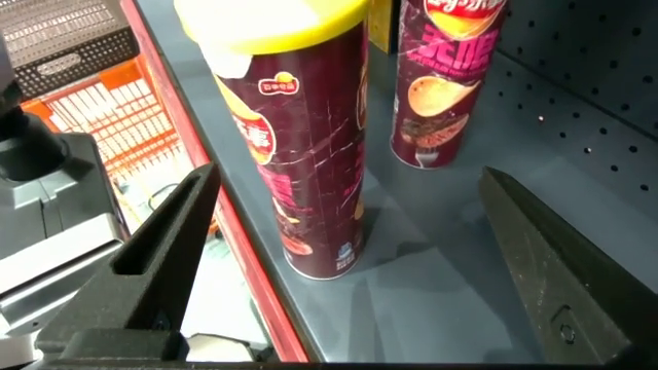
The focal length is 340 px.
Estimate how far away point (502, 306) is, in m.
0.26
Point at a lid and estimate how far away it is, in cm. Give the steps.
Pixel: (254, 27)
Edges: (183, 27), (353, 27)
Span in pixels = 353 - 183 = 170 px
Real span: about 6.0 cm
Distance = focal length * real span / span in pixels = 340 * 6.0 / 170 = 12.0 cm
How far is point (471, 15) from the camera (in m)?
0.21
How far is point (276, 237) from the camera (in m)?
0.30
